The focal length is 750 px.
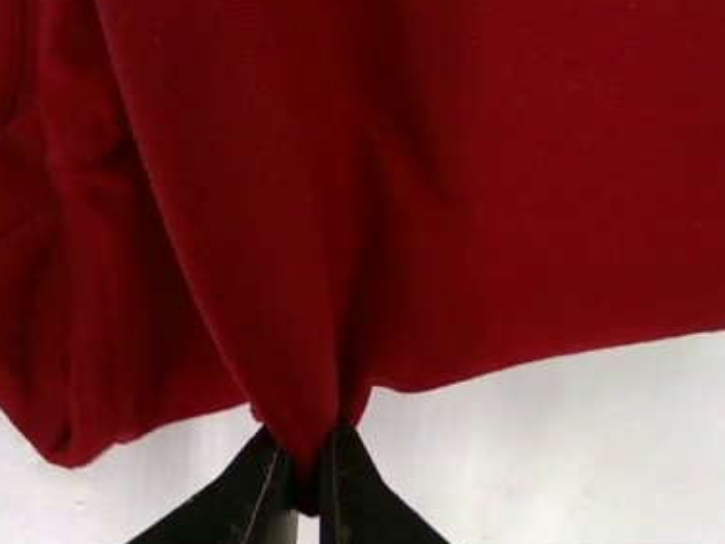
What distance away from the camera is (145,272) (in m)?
0.186

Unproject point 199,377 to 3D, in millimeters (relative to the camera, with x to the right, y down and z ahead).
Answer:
(-43, 28, 194)

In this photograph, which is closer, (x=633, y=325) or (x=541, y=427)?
(x=633, y=325)

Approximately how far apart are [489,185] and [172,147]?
0.286ft

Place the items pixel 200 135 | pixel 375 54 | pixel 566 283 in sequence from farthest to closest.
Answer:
pixel 566 283
pixel 375 54
pixel 200 135

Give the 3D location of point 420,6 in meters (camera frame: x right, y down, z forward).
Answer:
(0.013, -0.059, 0.176)

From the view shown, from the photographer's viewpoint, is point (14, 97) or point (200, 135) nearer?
point (200, 135)

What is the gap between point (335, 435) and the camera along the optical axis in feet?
0.434

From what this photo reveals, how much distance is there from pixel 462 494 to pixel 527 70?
5.06 inches

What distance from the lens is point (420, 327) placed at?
7.47 inches

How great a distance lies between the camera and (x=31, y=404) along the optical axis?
187 mm

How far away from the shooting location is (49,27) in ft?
0.556

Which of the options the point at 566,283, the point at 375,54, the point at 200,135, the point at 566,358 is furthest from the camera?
the point at 566,358

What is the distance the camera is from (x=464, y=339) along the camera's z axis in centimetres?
19.4

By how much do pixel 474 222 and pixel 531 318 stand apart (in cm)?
3.1

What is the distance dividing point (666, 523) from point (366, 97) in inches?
6.95

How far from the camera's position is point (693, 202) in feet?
0.642

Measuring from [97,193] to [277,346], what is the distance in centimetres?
7.5

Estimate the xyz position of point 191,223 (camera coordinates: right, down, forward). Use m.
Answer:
(-0.029, -0.008, 0.129)

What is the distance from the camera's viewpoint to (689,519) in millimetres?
250

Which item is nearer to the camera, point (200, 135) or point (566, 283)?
point (200, 135)

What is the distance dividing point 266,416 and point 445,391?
102 millimetres

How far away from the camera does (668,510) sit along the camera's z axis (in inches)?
9.76
